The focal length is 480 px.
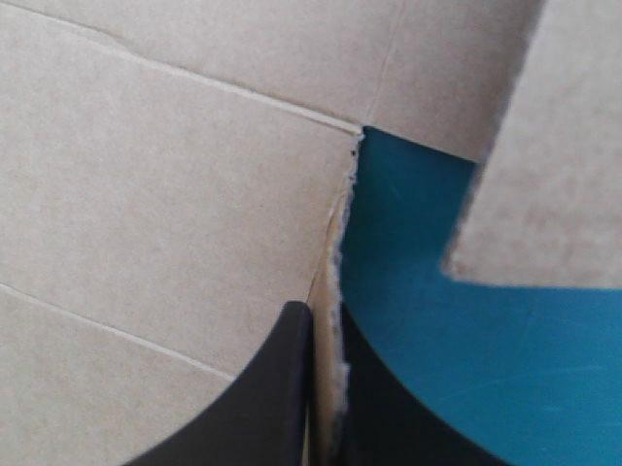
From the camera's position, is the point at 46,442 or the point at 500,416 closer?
the point at 500,416

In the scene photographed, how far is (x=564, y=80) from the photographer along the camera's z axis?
0.375ft

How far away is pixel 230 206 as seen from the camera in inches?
6.08

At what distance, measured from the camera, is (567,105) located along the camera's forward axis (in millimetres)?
116

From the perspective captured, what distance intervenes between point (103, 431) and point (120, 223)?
10.2cm

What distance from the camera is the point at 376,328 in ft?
0.514

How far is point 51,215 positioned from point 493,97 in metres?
0.153

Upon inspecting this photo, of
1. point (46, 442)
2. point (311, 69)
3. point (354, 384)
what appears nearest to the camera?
point (354, 384)

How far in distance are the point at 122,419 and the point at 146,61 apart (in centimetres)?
14.8

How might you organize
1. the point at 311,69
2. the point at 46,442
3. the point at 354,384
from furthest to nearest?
the point at 46,442
the point at 311,69
the point at 354,384

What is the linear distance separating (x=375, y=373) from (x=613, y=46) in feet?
0.297

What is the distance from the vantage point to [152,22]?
0.140m

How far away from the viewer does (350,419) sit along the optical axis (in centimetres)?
7.1

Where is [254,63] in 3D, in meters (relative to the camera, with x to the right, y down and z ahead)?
(-0.016, -0.042, 0.136)

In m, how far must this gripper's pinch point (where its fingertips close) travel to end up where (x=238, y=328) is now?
0.056

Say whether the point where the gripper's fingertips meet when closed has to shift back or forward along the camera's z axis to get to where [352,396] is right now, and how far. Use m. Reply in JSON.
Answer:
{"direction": "back", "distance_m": 0.045}

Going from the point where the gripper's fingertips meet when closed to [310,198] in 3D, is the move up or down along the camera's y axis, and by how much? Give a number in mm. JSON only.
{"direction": "up", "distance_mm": 36}

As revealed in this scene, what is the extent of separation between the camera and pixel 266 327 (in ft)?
0.552

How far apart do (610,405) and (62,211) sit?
190mm

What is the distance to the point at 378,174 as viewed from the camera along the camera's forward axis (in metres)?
0.138

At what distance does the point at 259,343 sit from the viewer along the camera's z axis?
171mm

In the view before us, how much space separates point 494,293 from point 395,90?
66mm

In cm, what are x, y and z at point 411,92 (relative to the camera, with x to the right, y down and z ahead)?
(2.7, -3.1, 12.7)

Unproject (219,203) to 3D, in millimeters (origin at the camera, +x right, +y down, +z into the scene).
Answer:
(-29, -2, 155)

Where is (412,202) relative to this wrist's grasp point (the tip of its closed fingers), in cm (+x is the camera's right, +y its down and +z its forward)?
(2.8, -3.4, 1.6)

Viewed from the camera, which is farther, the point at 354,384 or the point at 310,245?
the point at 310,245

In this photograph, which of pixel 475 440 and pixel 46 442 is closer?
pixel 475 440
